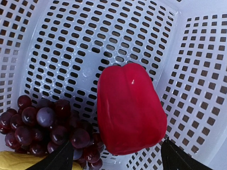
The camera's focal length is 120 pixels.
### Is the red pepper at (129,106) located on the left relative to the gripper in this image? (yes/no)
No

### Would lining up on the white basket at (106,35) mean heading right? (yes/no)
No

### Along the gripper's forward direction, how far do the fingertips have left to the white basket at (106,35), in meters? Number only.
0.090

